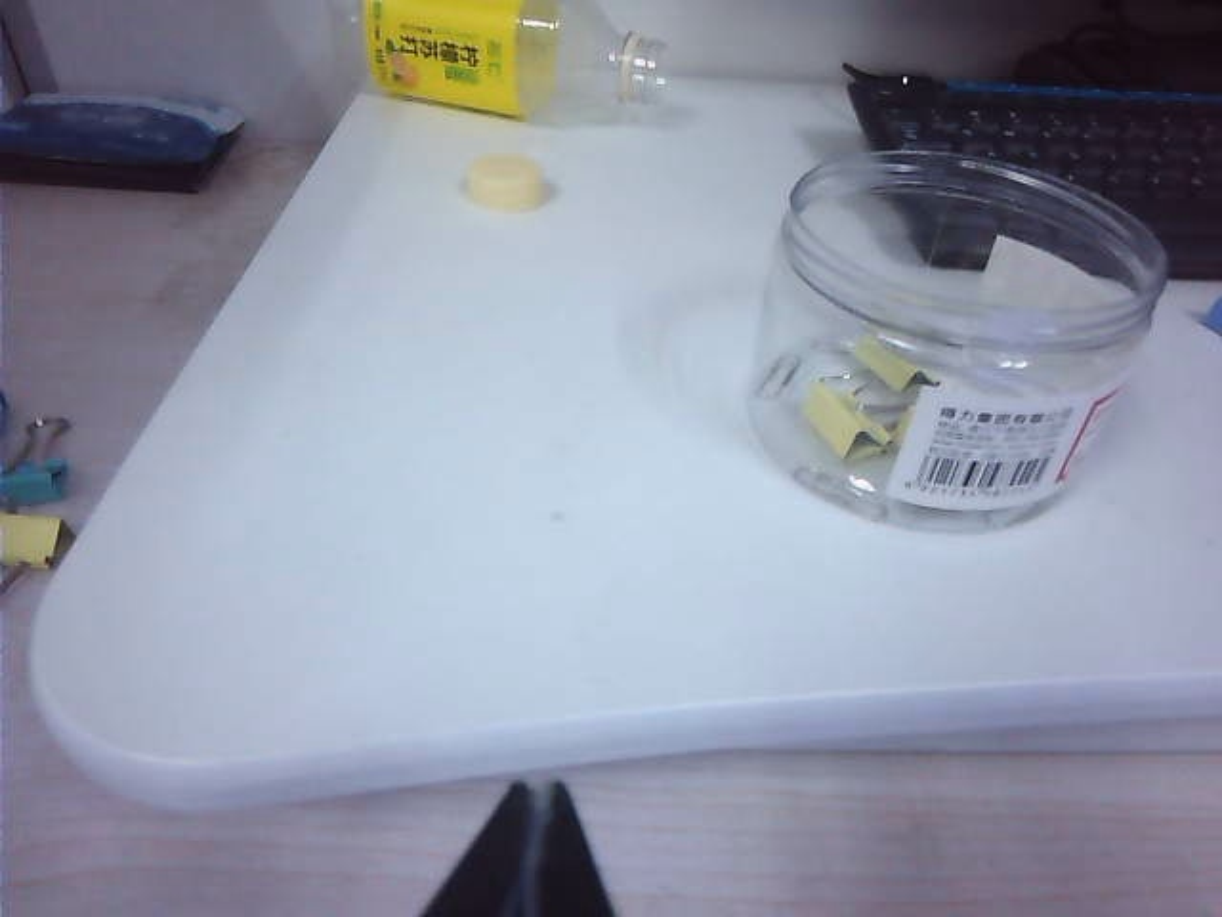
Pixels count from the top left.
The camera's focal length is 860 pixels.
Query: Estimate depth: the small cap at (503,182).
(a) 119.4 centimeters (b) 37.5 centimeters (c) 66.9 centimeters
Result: b
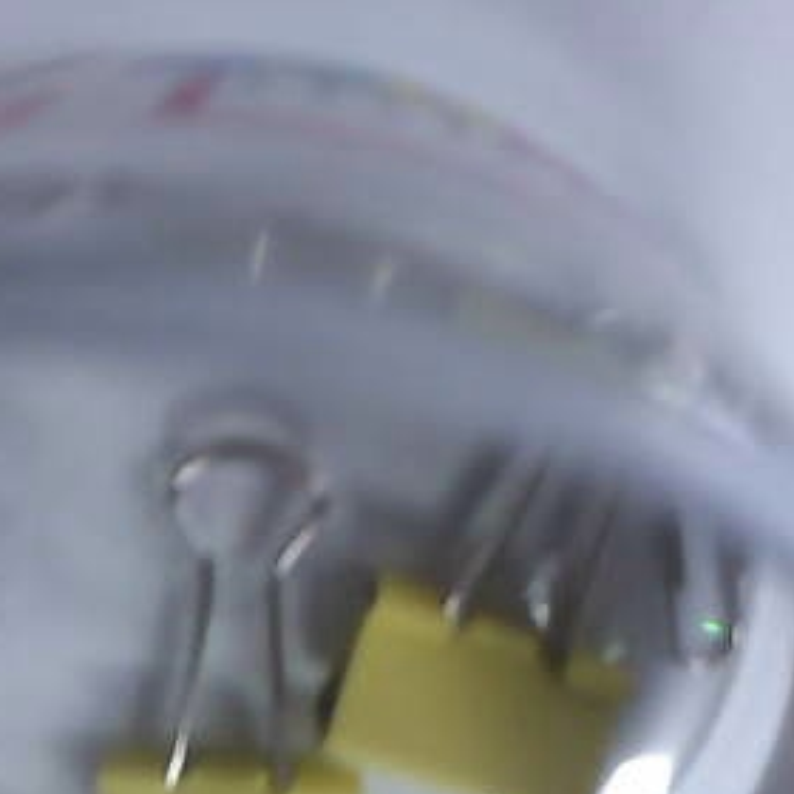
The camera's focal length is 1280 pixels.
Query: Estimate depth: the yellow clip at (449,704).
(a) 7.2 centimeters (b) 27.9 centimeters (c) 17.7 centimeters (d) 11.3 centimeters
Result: d
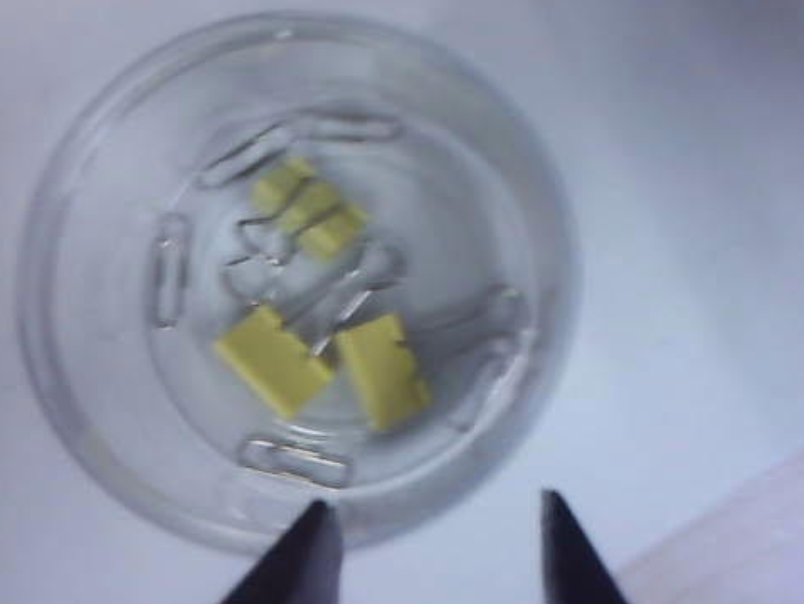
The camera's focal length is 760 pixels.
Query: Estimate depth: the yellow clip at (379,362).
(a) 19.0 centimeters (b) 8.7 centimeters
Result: a
